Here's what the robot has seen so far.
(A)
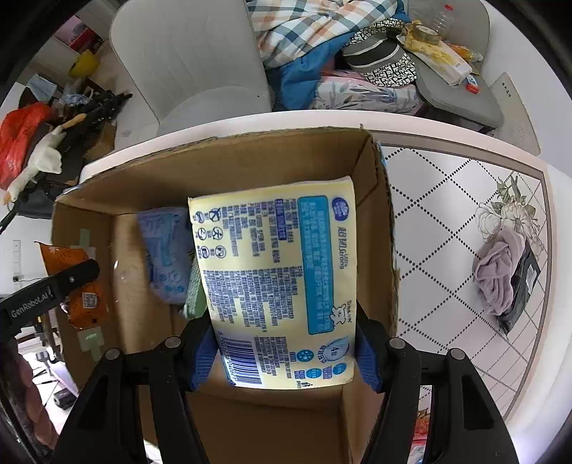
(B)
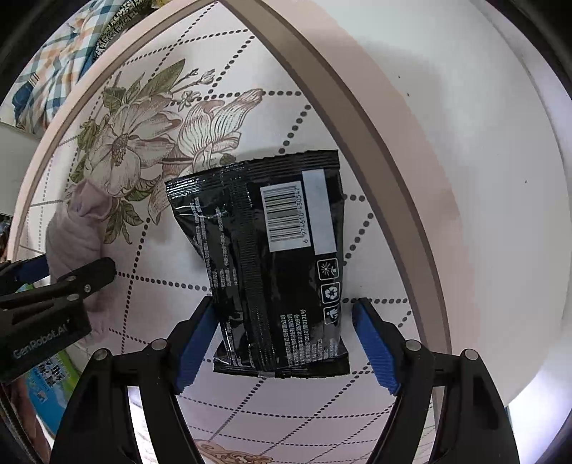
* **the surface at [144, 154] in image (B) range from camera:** 4.2 inches
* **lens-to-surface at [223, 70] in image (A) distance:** 18.2 inches
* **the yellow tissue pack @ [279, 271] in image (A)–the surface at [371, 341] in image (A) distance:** 1.9 inches
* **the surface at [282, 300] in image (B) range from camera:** 3.8 inches
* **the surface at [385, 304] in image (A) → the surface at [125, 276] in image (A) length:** 11.9 inches
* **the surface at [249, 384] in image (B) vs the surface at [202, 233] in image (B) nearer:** The surface at [202, 233] in image (B)
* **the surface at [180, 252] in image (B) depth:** 4.5 inches
